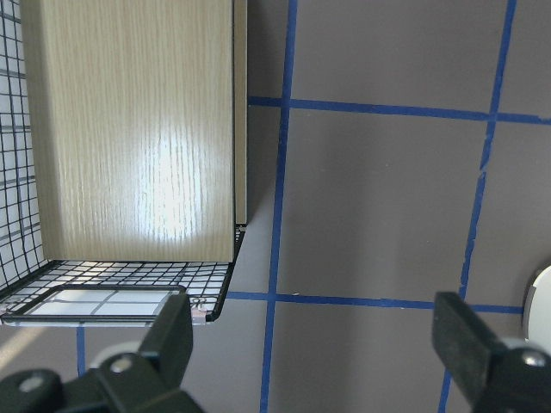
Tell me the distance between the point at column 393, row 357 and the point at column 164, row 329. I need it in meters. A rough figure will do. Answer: 0.45
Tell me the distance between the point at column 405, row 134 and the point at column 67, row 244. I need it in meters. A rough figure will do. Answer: 0.39
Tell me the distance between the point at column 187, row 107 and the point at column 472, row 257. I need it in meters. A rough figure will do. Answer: 0.38
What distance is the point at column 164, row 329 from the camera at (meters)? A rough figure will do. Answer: 0.12
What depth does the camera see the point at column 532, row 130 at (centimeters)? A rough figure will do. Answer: 47
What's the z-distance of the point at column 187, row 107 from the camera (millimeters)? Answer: 392
